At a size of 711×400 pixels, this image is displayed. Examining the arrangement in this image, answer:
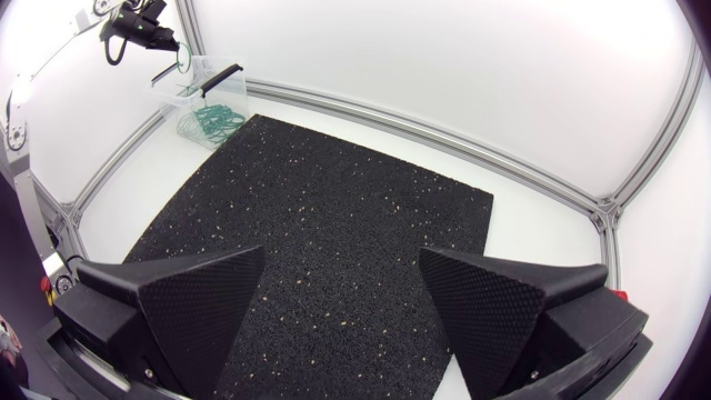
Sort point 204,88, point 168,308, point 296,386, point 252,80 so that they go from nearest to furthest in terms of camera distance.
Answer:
point 168,308 → point 296,386 → point 204,88 → point 252,80

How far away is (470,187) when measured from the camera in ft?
1.50

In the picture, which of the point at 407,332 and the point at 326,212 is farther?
the point at 326,212

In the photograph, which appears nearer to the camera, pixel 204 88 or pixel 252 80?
pixel 204 88

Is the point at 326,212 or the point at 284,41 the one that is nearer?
the point at 326,212

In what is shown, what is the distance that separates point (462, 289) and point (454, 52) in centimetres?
47.5

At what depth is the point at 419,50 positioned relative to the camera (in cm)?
43.6

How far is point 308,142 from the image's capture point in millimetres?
544

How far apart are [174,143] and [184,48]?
1.217ft

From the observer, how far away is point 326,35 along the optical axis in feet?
1.65

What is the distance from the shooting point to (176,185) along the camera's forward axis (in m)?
0.50

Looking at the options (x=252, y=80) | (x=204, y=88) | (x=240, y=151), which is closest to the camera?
(x=204, y=88)

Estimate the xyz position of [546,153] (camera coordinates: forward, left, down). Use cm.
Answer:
(43.4, -45.3, -7.6)

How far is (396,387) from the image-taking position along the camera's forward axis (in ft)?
0.84

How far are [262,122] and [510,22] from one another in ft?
1.93

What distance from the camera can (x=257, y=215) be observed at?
0.43 m

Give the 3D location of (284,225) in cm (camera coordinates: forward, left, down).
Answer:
(42.0, 10.2, 6.4)

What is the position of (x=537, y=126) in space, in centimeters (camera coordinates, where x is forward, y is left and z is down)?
(40.7, -40.3, -12.9)

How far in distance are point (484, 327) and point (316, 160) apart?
47.4 centimetres

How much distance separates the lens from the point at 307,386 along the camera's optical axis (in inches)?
10.27

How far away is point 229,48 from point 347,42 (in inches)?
16.75

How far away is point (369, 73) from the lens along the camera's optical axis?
0.54m

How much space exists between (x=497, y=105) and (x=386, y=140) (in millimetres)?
262
